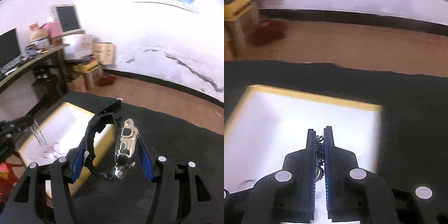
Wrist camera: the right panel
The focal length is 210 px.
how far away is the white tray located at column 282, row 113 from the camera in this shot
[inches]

It's roughly 17.3in from the lens.

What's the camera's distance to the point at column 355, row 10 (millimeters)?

It's about 1534mm away.

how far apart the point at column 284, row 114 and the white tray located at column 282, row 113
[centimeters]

Straight line: 0.6cm.

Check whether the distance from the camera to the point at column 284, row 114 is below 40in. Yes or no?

yes

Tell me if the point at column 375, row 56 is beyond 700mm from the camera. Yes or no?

yes

